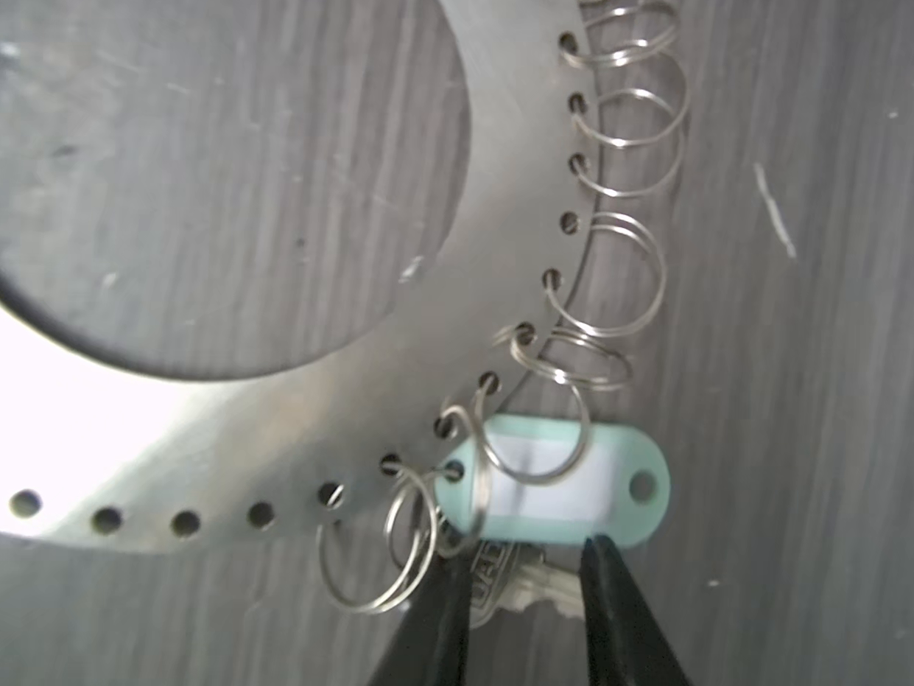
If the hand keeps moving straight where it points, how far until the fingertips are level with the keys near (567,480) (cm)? 1.2
